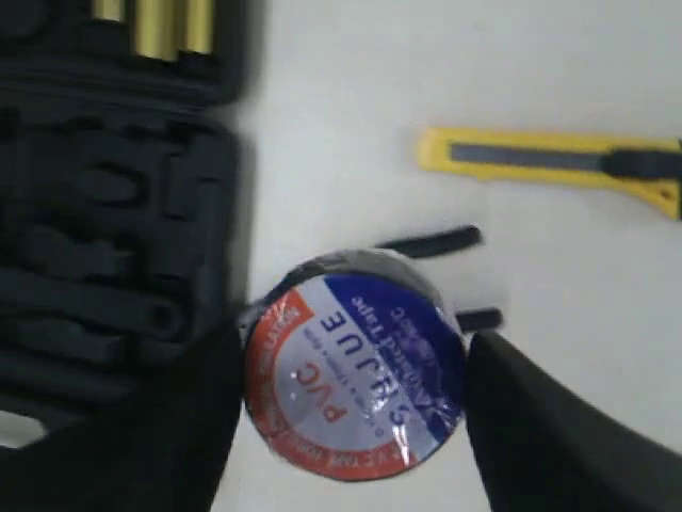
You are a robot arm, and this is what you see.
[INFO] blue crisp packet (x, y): No blue crisp packet visible
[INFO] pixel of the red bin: Can't see any red bin
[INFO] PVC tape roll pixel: <358, 368>
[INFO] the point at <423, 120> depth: 28.1 cm
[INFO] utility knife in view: Yep
